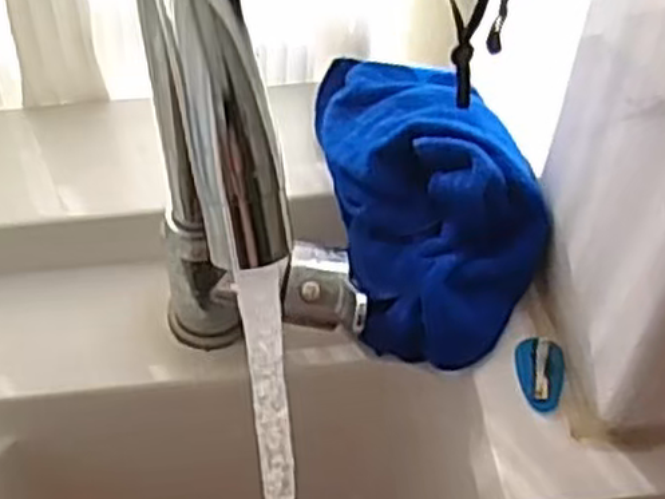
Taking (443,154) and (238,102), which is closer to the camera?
(238,102)

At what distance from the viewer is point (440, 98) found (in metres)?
0.502

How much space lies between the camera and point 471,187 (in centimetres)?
47.0

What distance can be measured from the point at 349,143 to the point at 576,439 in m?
0.191

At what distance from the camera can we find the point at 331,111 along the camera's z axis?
1.793 ft

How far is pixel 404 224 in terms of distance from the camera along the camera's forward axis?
496mm

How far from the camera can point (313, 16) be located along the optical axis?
22.50 inches

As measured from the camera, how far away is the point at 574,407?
1.502ft

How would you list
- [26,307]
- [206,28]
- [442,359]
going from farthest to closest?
[26,307] > [442,359] > [206,28]

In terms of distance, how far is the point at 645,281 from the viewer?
0.384 meters

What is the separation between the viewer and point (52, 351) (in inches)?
30.03

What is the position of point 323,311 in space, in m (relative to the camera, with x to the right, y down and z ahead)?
(-0.005, 0.030, 0.481)

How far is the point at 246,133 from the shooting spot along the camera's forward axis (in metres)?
0.239

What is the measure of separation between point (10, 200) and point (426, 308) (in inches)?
12.63

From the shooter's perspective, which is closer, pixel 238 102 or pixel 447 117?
pixel 238 102

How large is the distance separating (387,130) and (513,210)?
78 millimetres

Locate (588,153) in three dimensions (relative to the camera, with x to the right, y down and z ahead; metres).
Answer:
(0.112, -0.043, 0.427)

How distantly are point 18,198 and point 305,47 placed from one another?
0.226m

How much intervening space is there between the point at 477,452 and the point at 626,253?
125 millimetres

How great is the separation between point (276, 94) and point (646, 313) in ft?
0.942

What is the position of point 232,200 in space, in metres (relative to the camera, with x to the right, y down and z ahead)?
(-0.026, -0.013, 0.243)

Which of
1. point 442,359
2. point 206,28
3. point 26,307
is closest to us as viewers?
point 206,28

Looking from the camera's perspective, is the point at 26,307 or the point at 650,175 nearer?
the point at 650,175
